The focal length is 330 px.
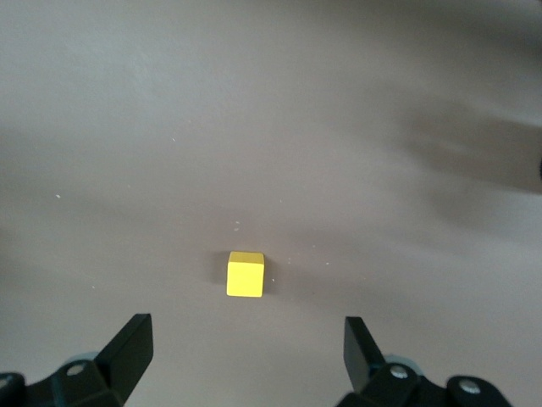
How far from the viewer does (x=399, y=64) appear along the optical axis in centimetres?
45.9

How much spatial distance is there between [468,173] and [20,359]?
2.493ft

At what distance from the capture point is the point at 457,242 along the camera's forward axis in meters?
0.505

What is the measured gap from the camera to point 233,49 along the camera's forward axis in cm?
45.2

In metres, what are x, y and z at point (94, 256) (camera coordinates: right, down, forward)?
(-0.273, 0.079, 0.498)

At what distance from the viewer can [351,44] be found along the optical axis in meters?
0.454

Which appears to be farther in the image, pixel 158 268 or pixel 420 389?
pixel 158 268

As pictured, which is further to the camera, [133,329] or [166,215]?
[166,215]

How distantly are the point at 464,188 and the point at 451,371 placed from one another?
30.9 centimetres

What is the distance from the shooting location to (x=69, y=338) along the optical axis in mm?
520

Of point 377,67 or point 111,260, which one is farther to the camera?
point 111,260

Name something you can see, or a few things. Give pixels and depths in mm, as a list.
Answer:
- yellow block (246, 273): 457 mm

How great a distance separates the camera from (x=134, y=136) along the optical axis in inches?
18.45

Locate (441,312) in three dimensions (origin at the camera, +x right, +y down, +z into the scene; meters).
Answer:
(0.272, 0.174, 0.525)

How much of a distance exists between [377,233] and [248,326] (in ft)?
0.818

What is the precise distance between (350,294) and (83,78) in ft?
1.656

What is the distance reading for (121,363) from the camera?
0.119m

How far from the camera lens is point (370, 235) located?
50.1 centimetres
